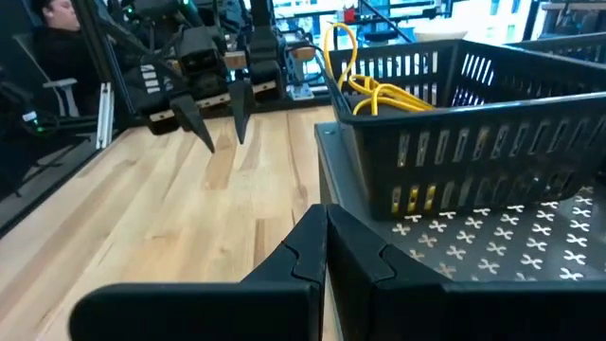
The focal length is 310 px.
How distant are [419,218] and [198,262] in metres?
0.269

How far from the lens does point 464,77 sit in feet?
0.744

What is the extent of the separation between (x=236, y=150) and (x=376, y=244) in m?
0.509

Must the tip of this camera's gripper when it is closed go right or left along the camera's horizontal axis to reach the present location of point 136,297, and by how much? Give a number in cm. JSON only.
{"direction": "left", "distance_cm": 3.0}

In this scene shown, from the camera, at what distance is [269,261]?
0.068 metres

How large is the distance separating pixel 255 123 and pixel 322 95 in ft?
0.602

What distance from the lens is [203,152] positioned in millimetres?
564

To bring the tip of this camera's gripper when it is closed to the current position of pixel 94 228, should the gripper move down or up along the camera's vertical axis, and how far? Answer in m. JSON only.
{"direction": "down", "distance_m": 0.055}

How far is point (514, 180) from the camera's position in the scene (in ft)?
0.419

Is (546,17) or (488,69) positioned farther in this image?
(546,17)

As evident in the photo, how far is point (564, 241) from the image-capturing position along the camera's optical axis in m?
0.124

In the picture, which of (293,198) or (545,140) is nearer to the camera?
(545,140)

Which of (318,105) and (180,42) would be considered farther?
(318,105)

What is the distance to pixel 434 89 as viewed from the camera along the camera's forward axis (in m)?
0.246

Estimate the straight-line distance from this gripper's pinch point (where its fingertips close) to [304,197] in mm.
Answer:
308

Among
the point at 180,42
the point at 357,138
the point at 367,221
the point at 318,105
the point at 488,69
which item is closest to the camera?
the point at 357,138

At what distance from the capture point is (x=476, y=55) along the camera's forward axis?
0.695 feet

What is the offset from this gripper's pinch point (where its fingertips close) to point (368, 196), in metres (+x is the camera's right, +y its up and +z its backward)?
(0.018, 0.008, -0.023)

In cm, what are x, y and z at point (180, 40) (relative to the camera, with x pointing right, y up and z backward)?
(-14.5, 15.6, -36.7)

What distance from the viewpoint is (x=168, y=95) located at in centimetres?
38.7

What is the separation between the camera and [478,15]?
132.71 inches

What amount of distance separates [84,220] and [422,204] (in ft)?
1.439

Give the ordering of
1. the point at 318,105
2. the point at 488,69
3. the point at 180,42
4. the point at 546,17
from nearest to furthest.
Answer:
the point at 488,69 → the point at 180,42 → the point at 318,105 → the point at 546,17

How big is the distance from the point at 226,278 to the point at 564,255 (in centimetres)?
27.5

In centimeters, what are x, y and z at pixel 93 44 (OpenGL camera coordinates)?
(-41.9, 25.2, -61.4)

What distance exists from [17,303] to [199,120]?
0.858 ft

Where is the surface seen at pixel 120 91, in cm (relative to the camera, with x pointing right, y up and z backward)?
(-39.7, 17.4, -67.2)
